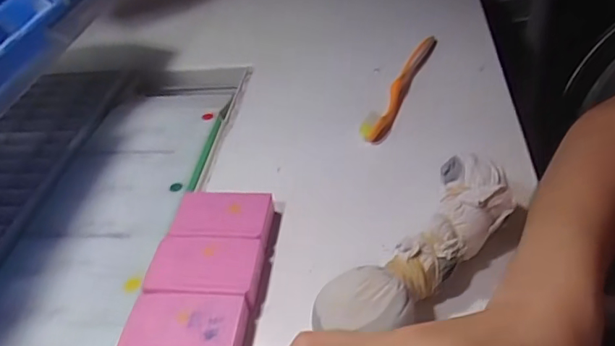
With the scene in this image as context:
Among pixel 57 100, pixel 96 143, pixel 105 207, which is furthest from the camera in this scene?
pixel 57 100

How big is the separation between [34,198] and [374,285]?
30.2 centimetres

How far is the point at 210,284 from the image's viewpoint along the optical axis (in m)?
0.321

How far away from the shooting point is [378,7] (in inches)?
33.52

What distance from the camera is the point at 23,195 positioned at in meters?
0.435

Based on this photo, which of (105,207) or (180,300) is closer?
(180,300)

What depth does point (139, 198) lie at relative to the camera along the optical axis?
1.317 ft

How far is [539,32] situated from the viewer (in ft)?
2.848

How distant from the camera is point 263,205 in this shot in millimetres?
372

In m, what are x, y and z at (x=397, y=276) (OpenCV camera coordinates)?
(0.052, 0.059, 0.297)

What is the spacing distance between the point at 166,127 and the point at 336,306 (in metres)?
0.260

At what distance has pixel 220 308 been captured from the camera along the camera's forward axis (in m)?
0.308

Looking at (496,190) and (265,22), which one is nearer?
(496,190)

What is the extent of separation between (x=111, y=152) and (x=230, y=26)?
46.4 cm

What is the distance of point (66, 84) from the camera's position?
1.849ft

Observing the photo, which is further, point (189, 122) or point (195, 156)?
point (189, 122)

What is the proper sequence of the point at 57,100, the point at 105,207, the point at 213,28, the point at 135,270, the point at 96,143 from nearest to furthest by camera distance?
the point at 135,270 < the point at 105,207 < the point at 96,143 < the point at 57,100 < the point at 213,28

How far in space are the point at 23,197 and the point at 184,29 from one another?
0.493 metres

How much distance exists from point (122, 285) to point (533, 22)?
768 mm

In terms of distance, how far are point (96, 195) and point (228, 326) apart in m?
0.187

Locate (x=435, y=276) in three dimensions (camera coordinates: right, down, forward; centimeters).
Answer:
(7.4, 6.1, 30.1)

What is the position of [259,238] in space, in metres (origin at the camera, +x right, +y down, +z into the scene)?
(-0.032, 0.044, 0.348)

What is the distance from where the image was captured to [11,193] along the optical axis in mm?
440
